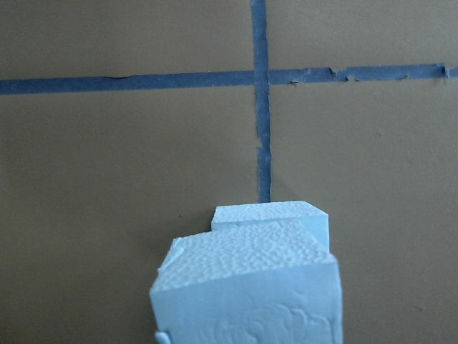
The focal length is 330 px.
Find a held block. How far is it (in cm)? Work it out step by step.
Pixel: (250, 287)
Endpoints: (155, 281), (339, 281)
Apparent size = 339 - 155 = 184 px
Real size ≈ 6.1 cm
Distance from the camera = focal length × real size / apparent size = 330 × 6.1 / 184 = 10.9 cm
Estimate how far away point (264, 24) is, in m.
0.225
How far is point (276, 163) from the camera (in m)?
0.228
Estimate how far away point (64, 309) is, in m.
0.228
